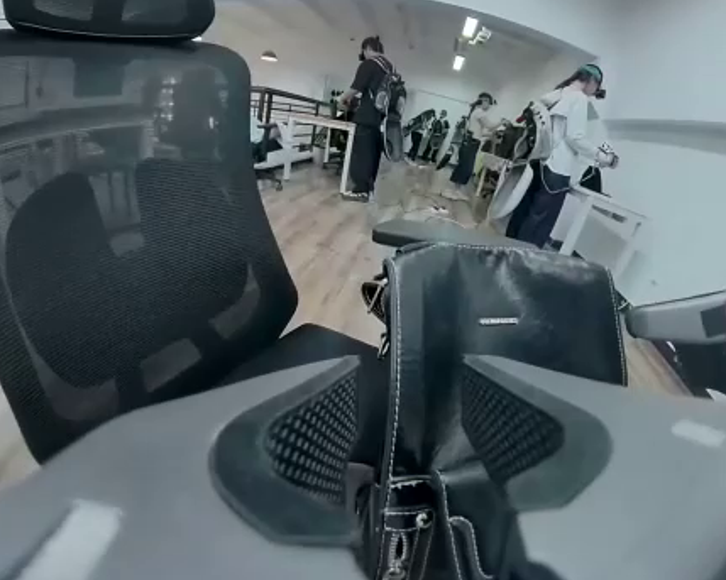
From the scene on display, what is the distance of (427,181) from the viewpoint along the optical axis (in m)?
3.590

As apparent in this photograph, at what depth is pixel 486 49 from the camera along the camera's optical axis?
113.93 inches

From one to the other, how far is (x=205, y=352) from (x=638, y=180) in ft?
8.618

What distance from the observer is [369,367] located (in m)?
0.412

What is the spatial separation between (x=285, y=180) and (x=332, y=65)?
3418 mm

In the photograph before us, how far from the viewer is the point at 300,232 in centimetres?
170.0

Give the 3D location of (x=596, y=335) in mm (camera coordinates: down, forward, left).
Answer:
(51, 176, -206)

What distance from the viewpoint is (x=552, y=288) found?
19.1 centimetres

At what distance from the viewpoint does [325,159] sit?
10.487 ft

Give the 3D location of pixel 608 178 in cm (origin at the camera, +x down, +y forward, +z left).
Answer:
(-91.8, 149.2, -216.7)

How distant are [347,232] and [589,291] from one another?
1.712 metres

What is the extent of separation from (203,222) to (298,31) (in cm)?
585.6

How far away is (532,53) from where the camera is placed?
7.802 ft

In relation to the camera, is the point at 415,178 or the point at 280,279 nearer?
the point at 280,279

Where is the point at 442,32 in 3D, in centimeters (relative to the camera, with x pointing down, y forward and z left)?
(-461.2, 303.2, -127.0)

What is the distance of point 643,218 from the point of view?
98.9cm

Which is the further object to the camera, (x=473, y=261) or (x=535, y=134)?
(x=535, y=134)

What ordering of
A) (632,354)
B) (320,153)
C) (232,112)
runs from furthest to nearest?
(320,153) → (632,354) → (232,112)

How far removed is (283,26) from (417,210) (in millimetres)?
4935

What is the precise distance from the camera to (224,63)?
33.0cm

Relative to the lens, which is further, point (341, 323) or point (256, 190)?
point (341, 323)

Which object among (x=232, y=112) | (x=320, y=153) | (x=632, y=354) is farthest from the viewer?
(x=320, y=153)

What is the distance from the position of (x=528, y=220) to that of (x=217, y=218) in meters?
1.671
